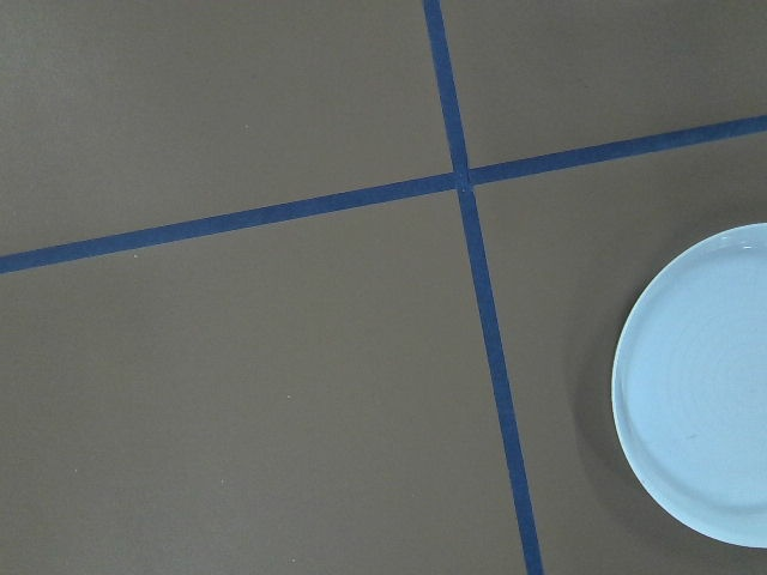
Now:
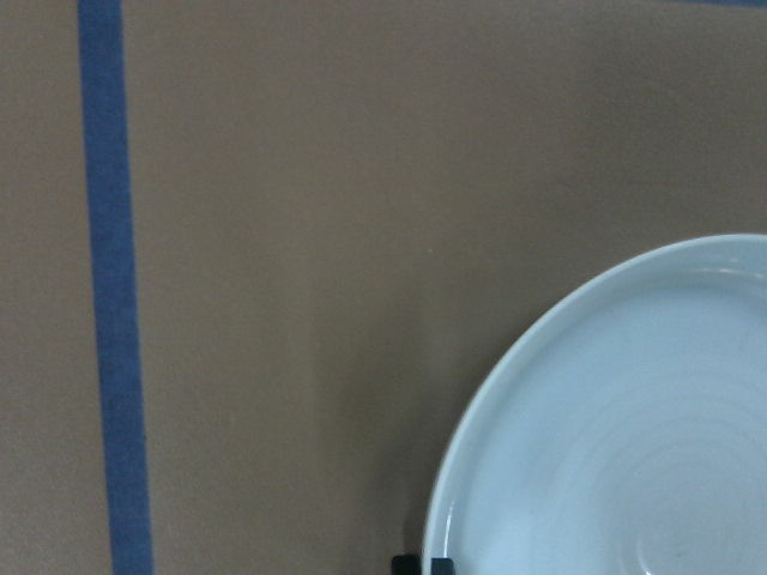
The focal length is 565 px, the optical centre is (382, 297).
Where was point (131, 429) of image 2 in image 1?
[496, 377]
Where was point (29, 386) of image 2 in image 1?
[453, 362]
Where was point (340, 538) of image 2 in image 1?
[594, 419]
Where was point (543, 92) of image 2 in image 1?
[661, 195]
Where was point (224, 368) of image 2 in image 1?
[531, 345]
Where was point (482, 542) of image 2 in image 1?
[666, 412]
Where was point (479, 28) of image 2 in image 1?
[625, 172]
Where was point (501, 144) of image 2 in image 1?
[644, 223]
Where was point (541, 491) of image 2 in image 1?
[692, 385]
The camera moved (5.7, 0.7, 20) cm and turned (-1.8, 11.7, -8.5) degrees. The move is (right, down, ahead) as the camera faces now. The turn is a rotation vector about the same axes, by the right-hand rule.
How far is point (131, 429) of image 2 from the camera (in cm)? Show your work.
Same point in image 1: (496, 377)
Lens distortion: small
Corrected for the turn = (496, 377) rotated by (1.8, -11.7, 8.5) degrees = (368, 365)
Parallax in x = 368 - 131 = 237 px
Pixels from centre = 368 - 382 = -14 px
Depth = (focal length * move right - pixels from centre * move ahead) / parallax = (565 * 5.7 - (-14) * 20) / 237 = (3220.5 - (-280)) / 237 = 3500.5 / 237 = 14.8 cm
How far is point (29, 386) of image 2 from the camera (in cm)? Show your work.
Same point in image 1: (453, 362)
Lens distortion: small
Corrected for the turn = (453, 362) rotated by (1.8, -11.7, 8.5) degrees = (329, 345)
Parallax in x = 329 - 29 = 300 px
Pixels from centre = 329 - 382 = -53 px
Depth = (focal length * move right - pixels from centre * move ahead) / parallax = (565 * 5.7 - (-53) * 20) / 300 = (3220.5 - (-1060)) / 300 = 4280.5 / 300 = 14.3 cm
